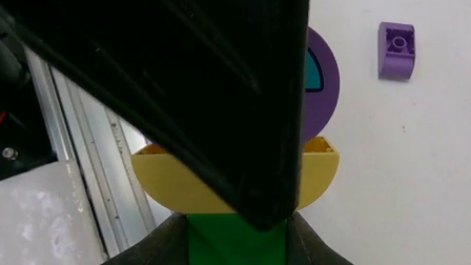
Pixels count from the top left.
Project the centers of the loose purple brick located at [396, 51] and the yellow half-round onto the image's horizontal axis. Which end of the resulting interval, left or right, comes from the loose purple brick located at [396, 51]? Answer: right
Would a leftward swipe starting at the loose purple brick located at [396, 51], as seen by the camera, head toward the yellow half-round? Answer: yes
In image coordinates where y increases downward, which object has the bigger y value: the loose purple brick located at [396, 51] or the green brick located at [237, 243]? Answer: the green brick
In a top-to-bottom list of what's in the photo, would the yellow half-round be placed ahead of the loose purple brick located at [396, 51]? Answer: no
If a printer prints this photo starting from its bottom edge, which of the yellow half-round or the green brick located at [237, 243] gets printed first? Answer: the green brick
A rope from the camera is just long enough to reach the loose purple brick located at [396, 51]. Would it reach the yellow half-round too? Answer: yes
